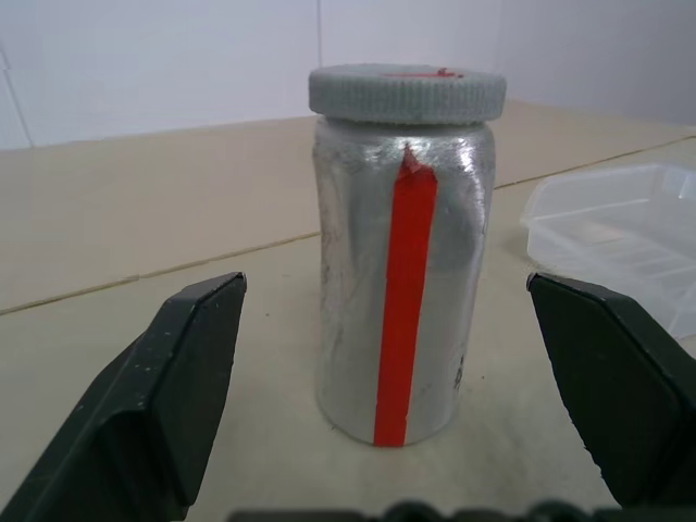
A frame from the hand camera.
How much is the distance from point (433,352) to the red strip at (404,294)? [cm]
Straight line: 2.1 cm.
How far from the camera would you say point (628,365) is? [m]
Its depth is about 0.068 m.
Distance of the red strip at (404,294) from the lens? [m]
Roughly 0.105 m.
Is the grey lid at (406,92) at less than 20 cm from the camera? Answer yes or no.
Yes.
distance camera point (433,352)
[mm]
That's 115 mm.
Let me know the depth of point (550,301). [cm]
The depth is 9.2 cm.
